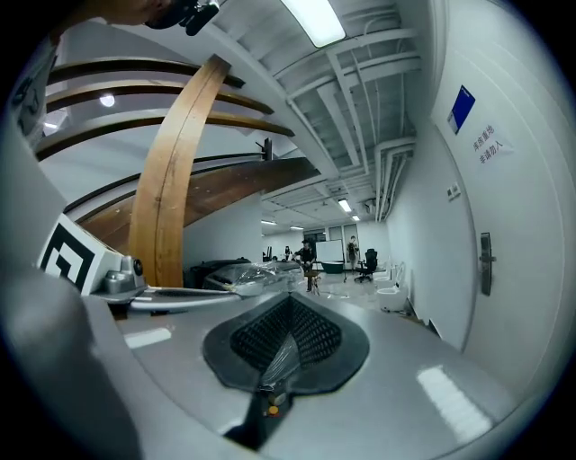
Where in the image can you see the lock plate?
(487, 262)

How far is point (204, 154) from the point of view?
168.6cm

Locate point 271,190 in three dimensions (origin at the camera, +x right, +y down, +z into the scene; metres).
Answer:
(-0.389, -0.703, 2.511)

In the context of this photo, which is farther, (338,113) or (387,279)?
(387,279)

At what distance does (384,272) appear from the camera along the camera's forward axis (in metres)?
3.524

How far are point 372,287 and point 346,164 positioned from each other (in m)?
3.655

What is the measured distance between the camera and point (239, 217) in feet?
7.049

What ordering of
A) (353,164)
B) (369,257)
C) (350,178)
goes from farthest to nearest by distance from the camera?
(369,257) → (350,178) → (353,164)

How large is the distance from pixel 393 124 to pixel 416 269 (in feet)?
7.374

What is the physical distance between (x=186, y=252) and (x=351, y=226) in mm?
4459

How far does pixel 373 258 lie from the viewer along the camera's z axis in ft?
13.920

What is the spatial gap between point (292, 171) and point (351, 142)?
2.503 feet

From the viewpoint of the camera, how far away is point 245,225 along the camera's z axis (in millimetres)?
2241

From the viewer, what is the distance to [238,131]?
2.333 m

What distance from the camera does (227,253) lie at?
6.120 ft

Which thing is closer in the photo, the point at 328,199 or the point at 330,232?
the point at 328,199

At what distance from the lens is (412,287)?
1.960 metres

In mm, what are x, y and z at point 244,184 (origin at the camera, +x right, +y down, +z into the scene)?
(-264, -236, 715)
